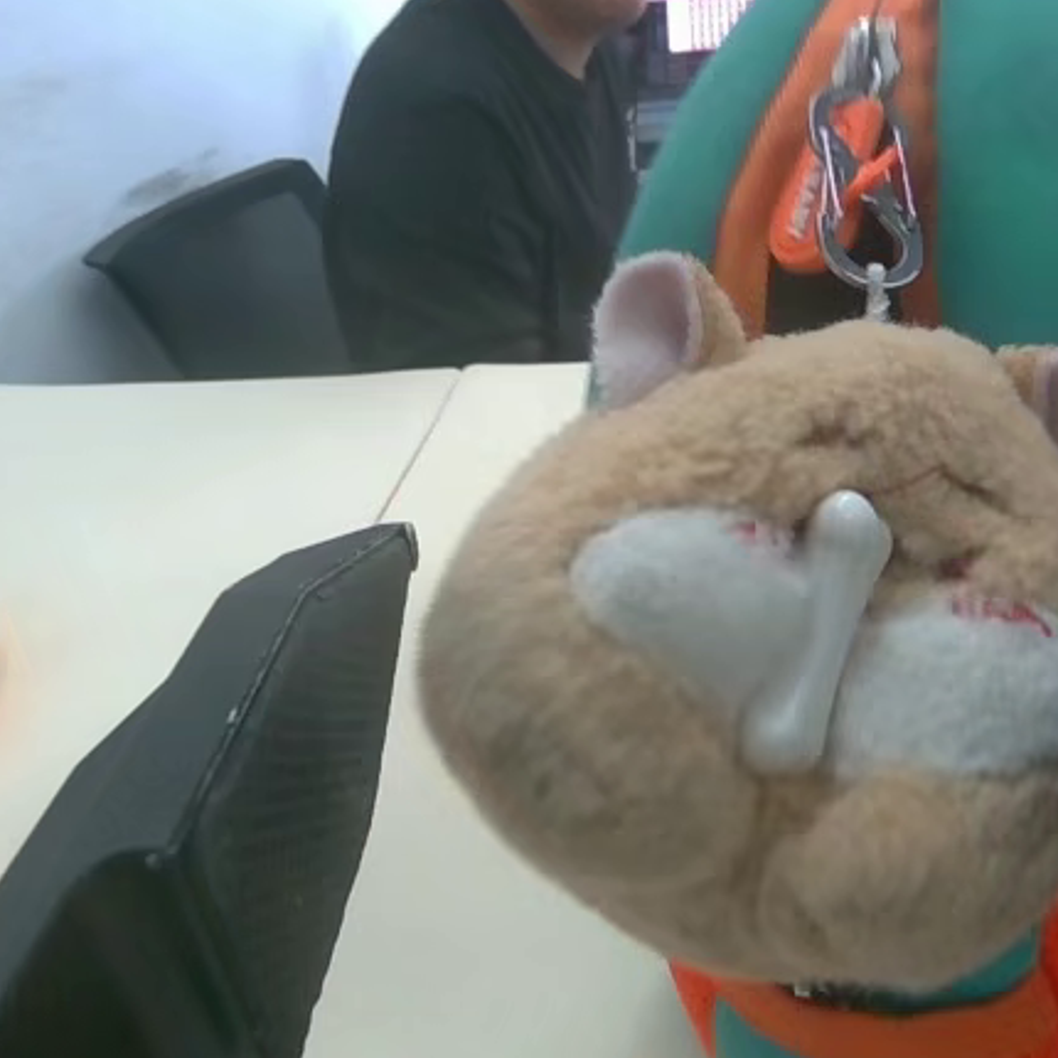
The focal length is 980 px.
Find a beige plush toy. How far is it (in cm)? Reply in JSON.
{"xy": [771, 640], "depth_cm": 8.1}
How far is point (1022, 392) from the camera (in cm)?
10.2
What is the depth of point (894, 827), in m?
0.082
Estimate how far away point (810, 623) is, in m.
0.081
